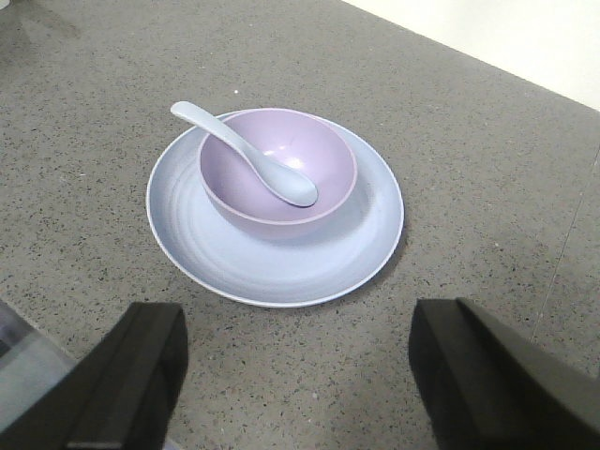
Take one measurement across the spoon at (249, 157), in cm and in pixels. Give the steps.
Actual span: about 14.9 cm
Endpoints: (171, 106), (314, 201)
Span in the image = sqrt((314 - 171)^2 + (201 - 106)^2) = 172 px
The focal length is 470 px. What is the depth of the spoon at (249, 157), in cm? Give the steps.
Distance = focal length * actual span / span in the image = 470 * 14.9 / 172 = 40.7 cm
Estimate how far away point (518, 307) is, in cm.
39.8
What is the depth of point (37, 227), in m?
0.396
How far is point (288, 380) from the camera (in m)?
0.334
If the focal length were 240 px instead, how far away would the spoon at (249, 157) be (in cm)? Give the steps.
Distance = focal length * actual span / span in the image = 240 * 14.9 / 172 = 20.8 cm
